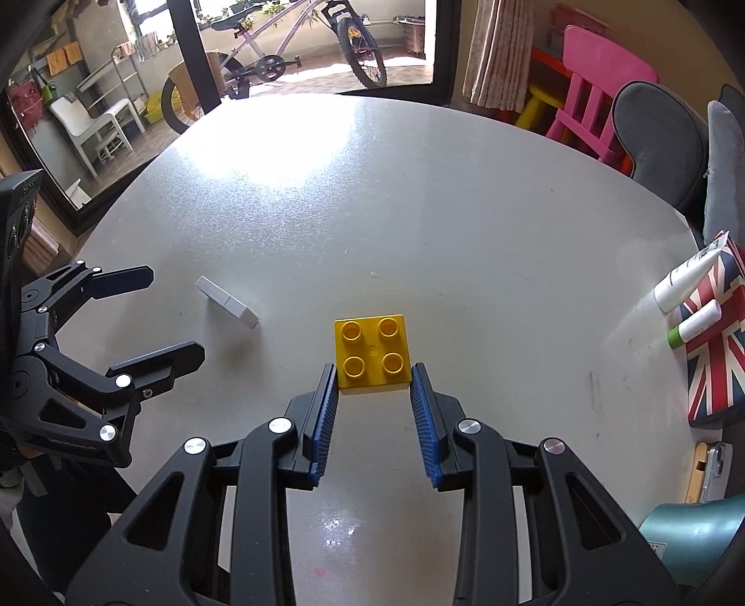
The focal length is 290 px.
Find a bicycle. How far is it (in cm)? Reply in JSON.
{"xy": [363, 55], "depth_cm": 106.5}
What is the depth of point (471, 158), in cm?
26.5
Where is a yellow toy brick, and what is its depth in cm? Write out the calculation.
Position in the image: (371, 346)
Edge pixels: (369, 317), (375, 390)
Apparent size = √((375 - 369)² + (390 - 317)²) = 73 px
Real size ≈ 3.2 cm
Distance = focal length × real size / apparent size = 290 × 3.2 / 73 = 12.7 cm
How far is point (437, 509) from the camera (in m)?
0.128
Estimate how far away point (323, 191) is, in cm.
24.8
